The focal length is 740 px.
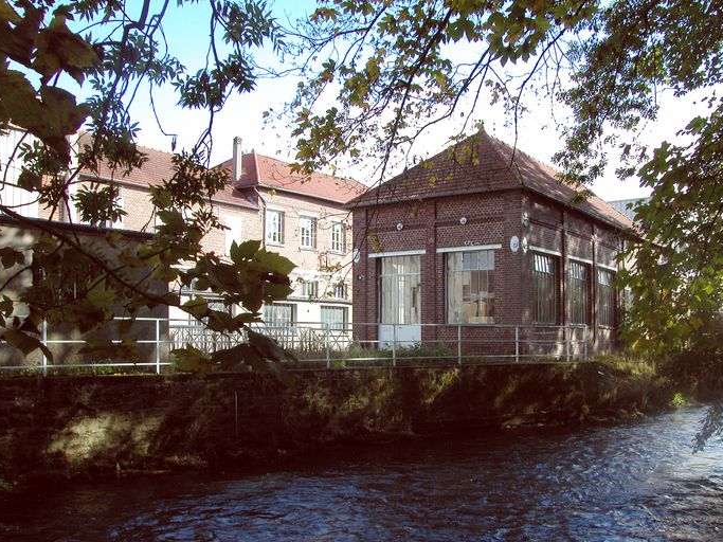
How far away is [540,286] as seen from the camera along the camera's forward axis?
20682 millimetres

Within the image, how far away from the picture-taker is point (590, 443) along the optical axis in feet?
47.7

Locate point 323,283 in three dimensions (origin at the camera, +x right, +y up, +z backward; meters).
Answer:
(-1.64, -0.52, -31.71)

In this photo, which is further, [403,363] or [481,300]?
[481,300]

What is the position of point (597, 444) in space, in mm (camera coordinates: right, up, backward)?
(4604, -3376, -14414)

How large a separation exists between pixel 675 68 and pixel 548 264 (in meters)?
12.0

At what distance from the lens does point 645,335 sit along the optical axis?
8.11 meters

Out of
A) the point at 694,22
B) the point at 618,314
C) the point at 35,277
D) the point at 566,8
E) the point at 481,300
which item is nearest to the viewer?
the point at 35,277

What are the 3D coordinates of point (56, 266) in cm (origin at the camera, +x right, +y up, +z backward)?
(-90, 1, -217)

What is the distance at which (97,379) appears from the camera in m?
11.2

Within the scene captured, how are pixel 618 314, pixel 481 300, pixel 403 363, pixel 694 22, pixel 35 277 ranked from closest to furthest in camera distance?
1. pixel 35 277
2. pixel 694 22
3. pixel 403 363
4. pixel 481 300
5. pixel 618 314

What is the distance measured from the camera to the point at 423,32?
6.37 meters

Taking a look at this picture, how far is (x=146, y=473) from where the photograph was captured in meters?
11.4

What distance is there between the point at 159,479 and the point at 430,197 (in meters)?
11.7

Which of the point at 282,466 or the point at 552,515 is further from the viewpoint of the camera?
the point at 282,466

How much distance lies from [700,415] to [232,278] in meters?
18.9

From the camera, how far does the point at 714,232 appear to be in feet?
26.5

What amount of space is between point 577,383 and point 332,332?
6308 mm

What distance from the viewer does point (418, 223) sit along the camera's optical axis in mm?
20836

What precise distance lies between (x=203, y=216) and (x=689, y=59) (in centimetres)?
767

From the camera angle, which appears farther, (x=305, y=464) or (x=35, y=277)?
(x=305, y=464)

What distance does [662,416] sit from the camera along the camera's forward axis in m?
18.3

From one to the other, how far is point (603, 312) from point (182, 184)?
77.0 feet
